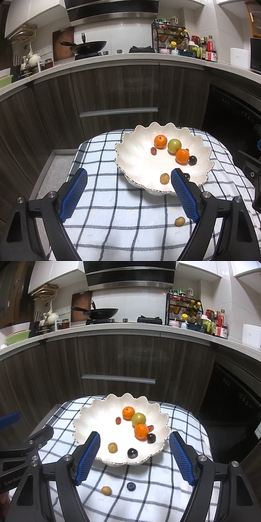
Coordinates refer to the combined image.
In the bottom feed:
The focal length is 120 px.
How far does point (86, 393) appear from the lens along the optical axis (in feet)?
3.388

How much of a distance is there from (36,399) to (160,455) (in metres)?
1.071

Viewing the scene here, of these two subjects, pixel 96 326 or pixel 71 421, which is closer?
pixel 71 421

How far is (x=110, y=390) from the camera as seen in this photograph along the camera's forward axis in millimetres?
985

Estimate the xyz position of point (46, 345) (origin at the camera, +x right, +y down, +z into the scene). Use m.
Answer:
(-0.739, -0.416, 0.857)

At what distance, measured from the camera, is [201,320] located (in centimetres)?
83.8

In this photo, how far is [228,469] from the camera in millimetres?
55

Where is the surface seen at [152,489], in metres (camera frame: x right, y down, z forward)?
(0.050, 0.228, 0.221)

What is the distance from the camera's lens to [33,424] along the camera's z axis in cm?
81.8

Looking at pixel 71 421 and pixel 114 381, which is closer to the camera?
pixel 71 421

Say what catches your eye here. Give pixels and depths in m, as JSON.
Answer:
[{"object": "white scalloped bowl", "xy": [86, 421], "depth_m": 0.380}, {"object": "checked cloth", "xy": [153, 491], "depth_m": 0.214}, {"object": "blueberry", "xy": [131, 486], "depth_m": 0.221}, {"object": "dark oven", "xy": [239, 405], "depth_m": 0.410}, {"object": "green fruit", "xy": [138, 419], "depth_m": 0.381}, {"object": "brown longan", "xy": [112, 447], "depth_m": 0.306}]

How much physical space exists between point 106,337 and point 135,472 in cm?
79.2

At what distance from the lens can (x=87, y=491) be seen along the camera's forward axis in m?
0.207

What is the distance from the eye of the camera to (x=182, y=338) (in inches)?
27.87

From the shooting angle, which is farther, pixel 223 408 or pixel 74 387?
pixel 74 387

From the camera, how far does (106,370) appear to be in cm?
90.4

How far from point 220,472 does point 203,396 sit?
95.1cm

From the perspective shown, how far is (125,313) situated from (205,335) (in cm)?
87.7
